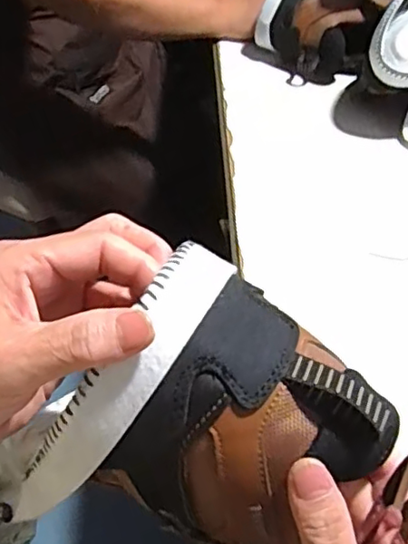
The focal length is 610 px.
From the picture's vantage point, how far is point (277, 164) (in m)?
0.681

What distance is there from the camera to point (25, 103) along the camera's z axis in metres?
1.041

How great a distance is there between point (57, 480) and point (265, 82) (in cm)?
63.8

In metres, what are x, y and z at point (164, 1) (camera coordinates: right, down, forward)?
(-0.051, -0.335, 0.790)

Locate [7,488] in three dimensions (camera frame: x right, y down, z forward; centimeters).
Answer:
(-28.4, 31.3, 84.6)

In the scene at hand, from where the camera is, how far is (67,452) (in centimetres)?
24.2

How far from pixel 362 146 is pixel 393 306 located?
9.01 inches

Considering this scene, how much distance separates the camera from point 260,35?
0.795 metres

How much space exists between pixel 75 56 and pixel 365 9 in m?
0.465

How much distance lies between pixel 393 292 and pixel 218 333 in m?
0.378

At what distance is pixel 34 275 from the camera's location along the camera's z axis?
0.232 metres

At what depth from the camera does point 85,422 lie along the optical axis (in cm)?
23.2

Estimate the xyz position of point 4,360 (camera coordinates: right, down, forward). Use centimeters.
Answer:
(-7.0, 3.1, 20.7)

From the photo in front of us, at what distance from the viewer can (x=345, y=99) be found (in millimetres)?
770

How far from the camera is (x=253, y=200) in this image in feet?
2.101

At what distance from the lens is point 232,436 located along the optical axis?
0.229 meters

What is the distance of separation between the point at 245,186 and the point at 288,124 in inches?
4.87
